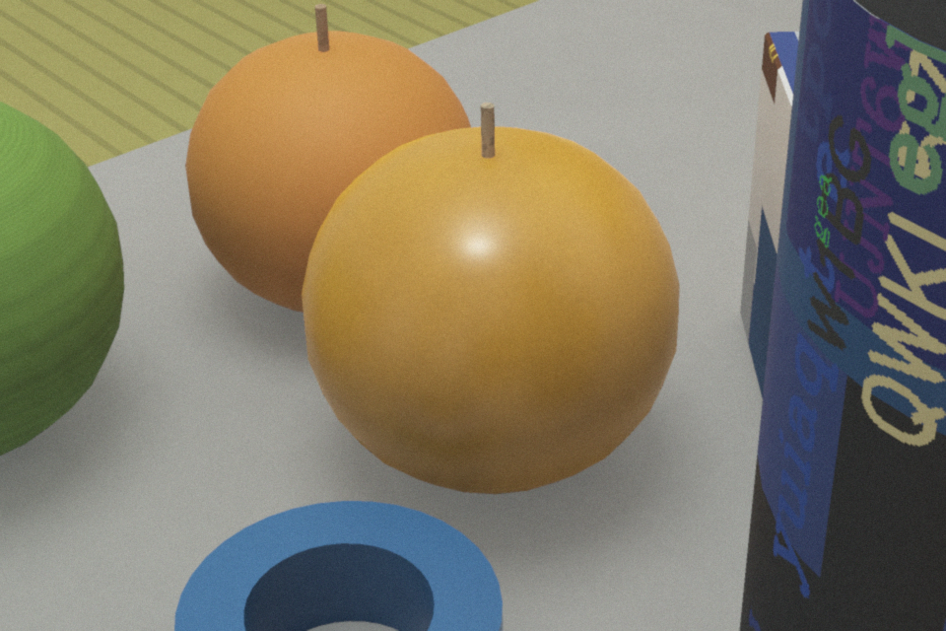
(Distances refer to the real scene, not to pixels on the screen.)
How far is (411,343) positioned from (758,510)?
0.098m

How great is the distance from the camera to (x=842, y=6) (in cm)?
15.4

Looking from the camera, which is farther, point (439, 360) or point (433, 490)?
point (433, 490)

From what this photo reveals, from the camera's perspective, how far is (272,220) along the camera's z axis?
343 mm

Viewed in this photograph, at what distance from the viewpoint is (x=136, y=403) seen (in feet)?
1.153

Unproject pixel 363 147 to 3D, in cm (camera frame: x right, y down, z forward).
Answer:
(-2.3, -3.5, 34.0)

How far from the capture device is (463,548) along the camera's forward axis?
0.283 metres

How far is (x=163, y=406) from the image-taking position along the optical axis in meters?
0.350

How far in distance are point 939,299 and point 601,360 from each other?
5.42 inches

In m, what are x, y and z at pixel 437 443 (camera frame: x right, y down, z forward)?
(-0.007, 0.023, 0.293)

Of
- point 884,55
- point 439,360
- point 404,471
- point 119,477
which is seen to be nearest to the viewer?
point 884,55

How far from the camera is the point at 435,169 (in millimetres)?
297

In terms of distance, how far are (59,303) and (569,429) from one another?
0.099m

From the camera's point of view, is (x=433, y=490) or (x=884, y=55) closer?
(x=884, y=55)

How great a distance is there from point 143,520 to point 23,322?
0.156 feet

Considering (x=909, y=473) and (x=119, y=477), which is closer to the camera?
(x=909, y=473)

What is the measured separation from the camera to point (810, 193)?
0.551 feet

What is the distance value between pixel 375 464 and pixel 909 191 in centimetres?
19.6

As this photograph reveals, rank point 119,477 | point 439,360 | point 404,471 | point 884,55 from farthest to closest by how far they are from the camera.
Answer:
1. point 119,477
2. point 404,471
3. point 439,360
4. point 884,55

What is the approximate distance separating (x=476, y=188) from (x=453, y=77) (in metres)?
0.197

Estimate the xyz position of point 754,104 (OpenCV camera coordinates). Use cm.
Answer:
(8.1, -6.1, 46.4)

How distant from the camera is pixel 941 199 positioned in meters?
0.148

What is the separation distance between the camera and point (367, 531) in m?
0.287
